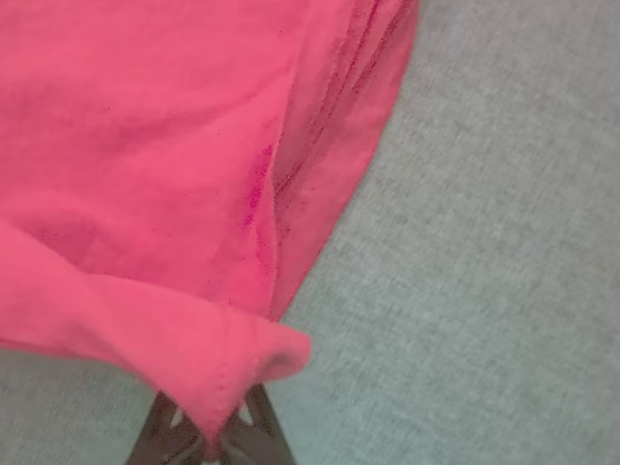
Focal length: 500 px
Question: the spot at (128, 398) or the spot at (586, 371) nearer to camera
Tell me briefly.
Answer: It looks like the spot at (128, 398) is nearer.

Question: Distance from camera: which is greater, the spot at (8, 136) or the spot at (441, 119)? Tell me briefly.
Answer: The spot at (441, 119) is farther.

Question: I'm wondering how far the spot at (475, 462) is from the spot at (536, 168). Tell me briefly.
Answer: The distance is about 9.9 centimeters.

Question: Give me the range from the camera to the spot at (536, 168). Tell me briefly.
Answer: 18.9 centimeters.

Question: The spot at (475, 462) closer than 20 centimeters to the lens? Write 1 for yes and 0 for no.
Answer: 1

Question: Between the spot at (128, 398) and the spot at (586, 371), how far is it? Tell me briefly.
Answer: The distance is about 14.6 centimeters.

